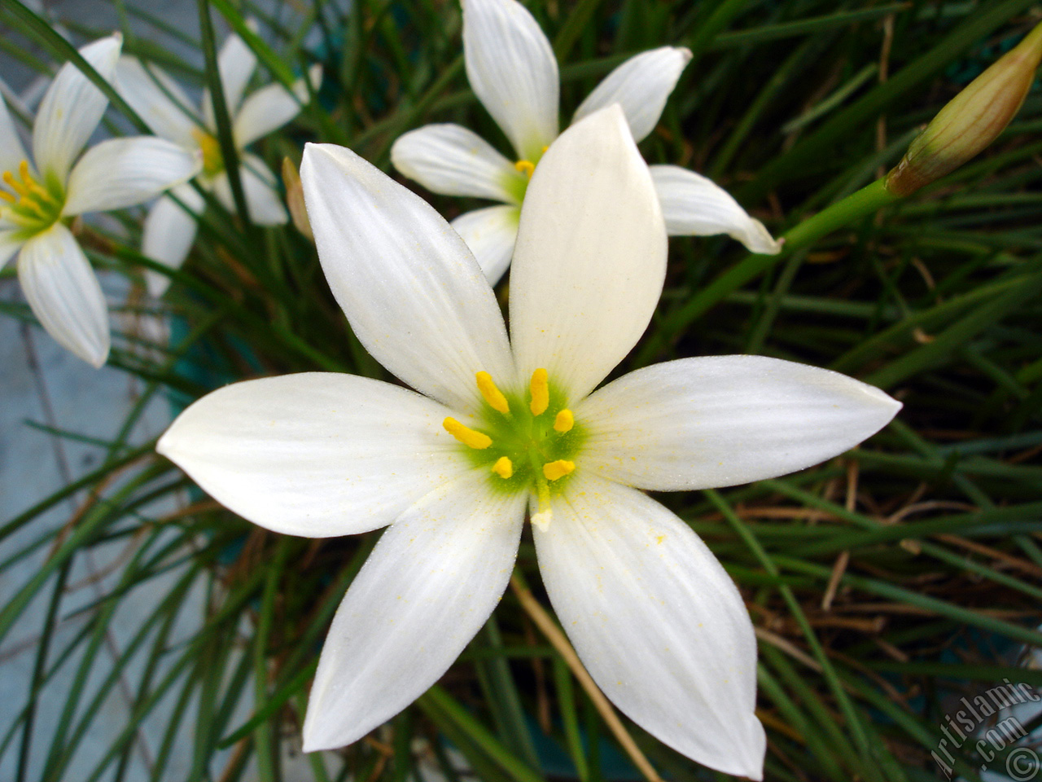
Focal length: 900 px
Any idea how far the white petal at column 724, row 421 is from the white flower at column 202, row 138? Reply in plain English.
Best guess: 11.4 cm.

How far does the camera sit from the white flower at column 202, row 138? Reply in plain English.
15.7 cm or so.

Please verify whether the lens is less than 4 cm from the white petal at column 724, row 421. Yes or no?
No.

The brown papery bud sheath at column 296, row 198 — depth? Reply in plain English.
10.1 cm, roughly.

